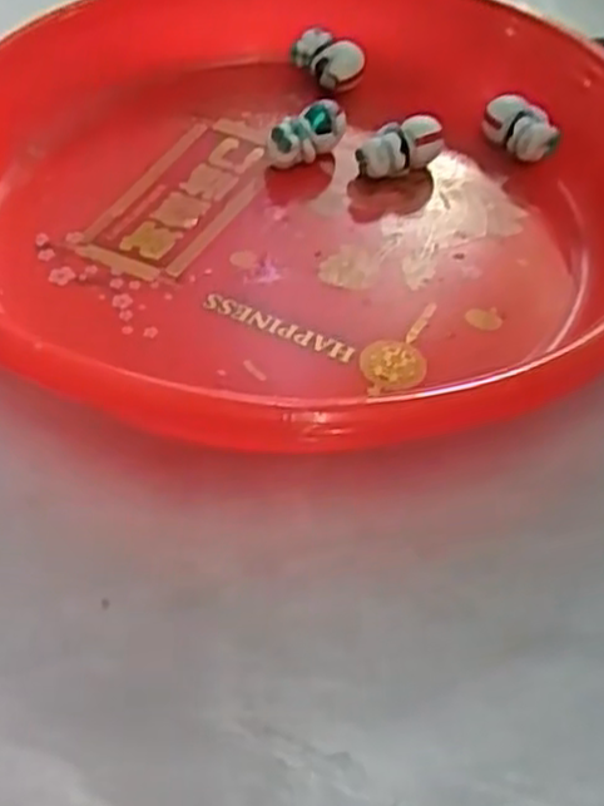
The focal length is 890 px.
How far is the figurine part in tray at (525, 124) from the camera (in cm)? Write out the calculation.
Edge pixels: (486, 104), (552, 151)
Real span ≈ 2.4 cm
Span in the image = √((552 - 486)² + (151 - 104)²) = 81 px
Depth = focal length · real span / span in the image = 890 · 2.4 / 81 = 26.4 cm
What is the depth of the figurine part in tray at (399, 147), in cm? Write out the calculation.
Edge pixels: (355, 161), (442, 133)
Real span ≈ 2.6 cm
Span in the image = √((442 - 355)² + (161 - 133)²) = 91 px
Depth = focal length · real span / span in the image = 890 · 2.6 / 91 = 25.4 cm
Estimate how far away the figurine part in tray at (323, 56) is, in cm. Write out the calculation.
Edge pixels: (302, 33), (355, 81)
Real span ≈ 2.3 cm
Span in the image = √((355 - 302)² + (81 - 33)²) = 72 px
Depth = focal length · real span / span in the image = 890 · 2.3 / 72 = 28.4 cm
